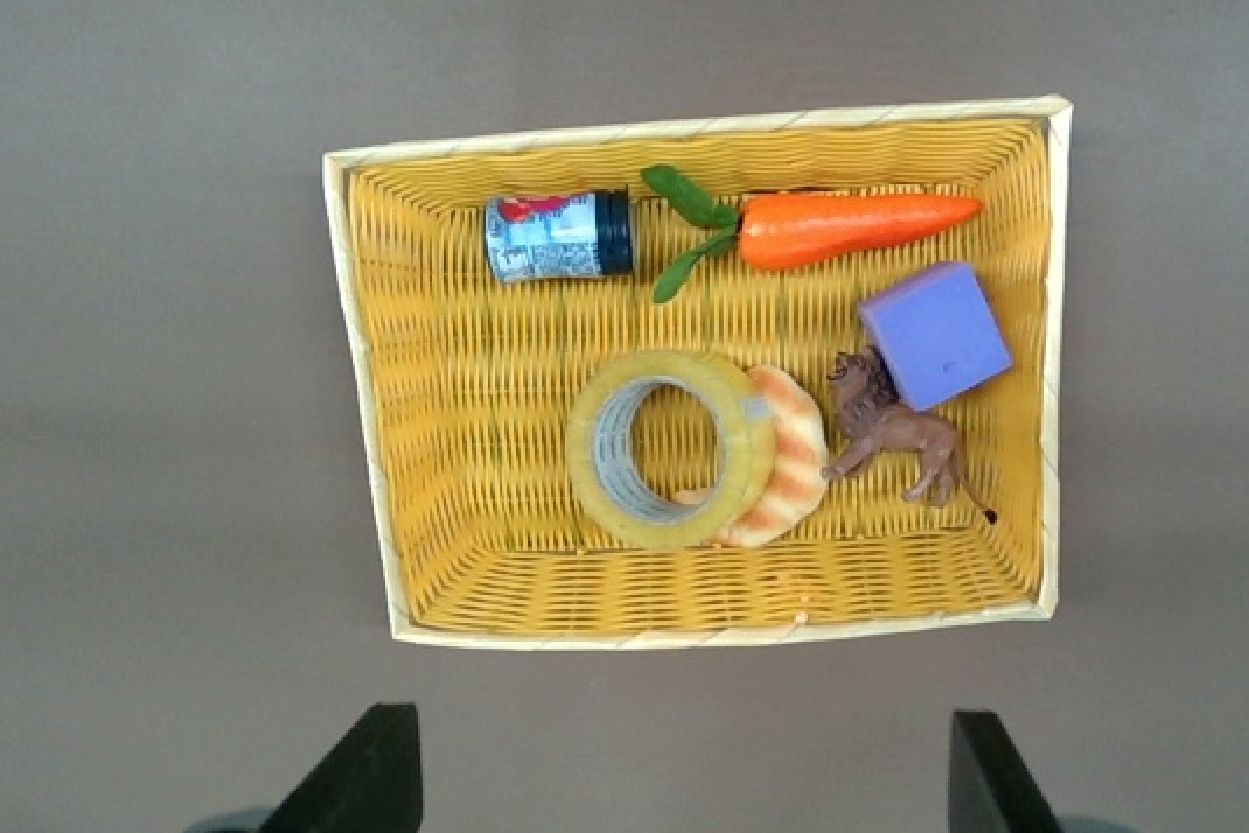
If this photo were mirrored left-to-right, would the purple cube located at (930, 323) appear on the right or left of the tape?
Left

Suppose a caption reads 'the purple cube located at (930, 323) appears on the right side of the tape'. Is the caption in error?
No

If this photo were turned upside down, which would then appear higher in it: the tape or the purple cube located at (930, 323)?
The tape

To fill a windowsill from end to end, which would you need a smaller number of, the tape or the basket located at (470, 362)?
The basket

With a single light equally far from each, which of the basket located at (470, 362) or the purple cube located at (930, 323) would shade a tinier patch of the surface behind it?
The purple cube

